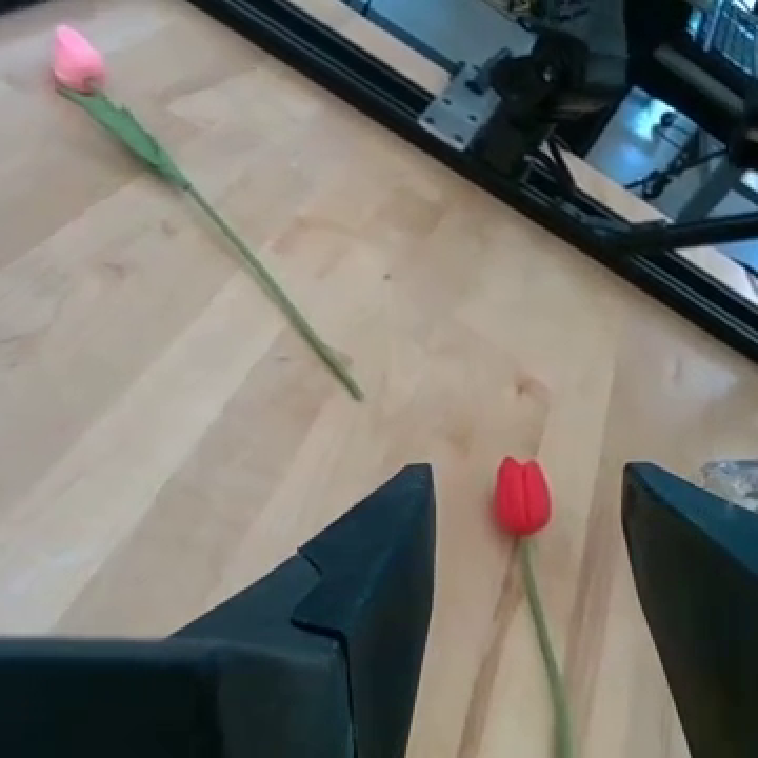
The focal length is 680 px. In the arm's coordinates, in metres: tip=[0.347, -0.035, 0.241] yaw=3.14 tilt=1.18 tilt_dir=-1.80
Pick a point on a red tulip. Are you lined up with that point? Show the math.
Red tulip: pixel (523, 508)
Spot straight below the gripper: below the picture
Offset right in the picture ~ 0.140 m
Offset up in the picture ~ 0.169 m
Picture right, in the arm's axes = (cos(yaw), sin(yaw)) = (cos(3.14), sin(3.14)) = (-1.000, 0.002)
Picture up, in the arm's axes = (-sin(yaw), cos(yaw)) = (-0.002, -1.000)
Move = offset right * picture right + offset up * picture up = 0.140 * (-1.000, 0.002) + 0.169 * (-0.002, -1.000) = (-0.140, -0.169) m
Target = tip + move = (0.347, -0.035) + (-0.140, -0.169) = (0.207, -0.204) m
Distance to move = sqrt((-0.140)**2 + (-0.169)**2) = 0.219 m
Lined up (within 0.02 m)? 0.219 >= 0.02, so no
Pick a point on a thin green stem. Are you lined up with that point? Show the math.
Thin green stem: pixel (274, 291)
Spot straight below the gripper: below the picture
Offset right in the picture ~ -0.031 m
Offset up in the picture ~ 0.299 m
Picture right, in the arm's axes = (cos(yaw), sin(yaw)) = (cos(3.14), sin(3.14)) = (-1.000, 0.002)
Picture up, in the arm's axes = (-sin(yaw), cos(yaw)) = (-0.002, -1.000)
Move = offset right * picture right + offset up * picture up = -0.031 * (-1.000, 0.002) + 0.299 * (-0.002, -1.000) = (0.030, -0.299) m
Target = tip + move = (0.347, -0.035) + (0.030, -0.299) = (0.377, -0.334) m
Distance to move = sqrt(0.030**2 + (-0.299)**2) = 0.301 m
Lined up (within 0.02 m)? 0.301 >= 0.02, so no
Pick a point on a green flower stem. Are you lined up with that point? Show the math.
Green flower stem: pixel (559, 687)
Spot straight below the gripper: below the picture
Offset right in the picture ~ 0.175 m
Offset up in the picture ~ 0.080 m
Picture right, in the arm's axes = (cos(yaw), sin(yaw)) = (cos(3.14), sin(3.14)) = (-1.000, 0.002)
Picture up, in the arm's axes = (-sin(yaw), cos(yaw)) = (-0.002, -1.000)
Move = offset right * picture right + offset up * picture up = 0.175 * (-1.000, 0.002) + 0.080 * (-0.002, -1.000) = (-0.175, -0.080) m
Target = tip + move = (0.347, -0.035) + (-0.175, -0.080) = (0.172, -0.115) m
Distance to move = sqrt((-0.175)**2 + (-0.080)**2) = 0.192 m
Lined up (within 0.02 m)? 0.192 >= 0.02, so no
